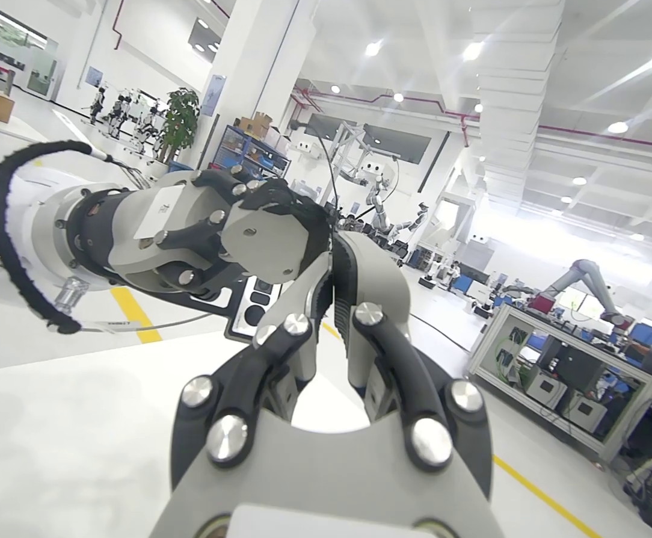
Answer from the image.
[request] What's the camera depth reading for the surface at (557, 198)? [m] Return JSON.
[reply] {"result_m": 6.11}
[request] Depth of the surface at (539, 144) from the viewer? [m] Return JSON.
[reply] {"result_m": 5.05}
[request] Out of the surface at (187, 423) and the surface at (66, 17), which one is the farther away? Return JSON.
[reply] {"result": "surface at (66, 17)"}
[request] What distance separates the surface at (24, 537) from the surface at (557, 198)? [m] Return JSON.
[reply] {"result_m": 8.43}
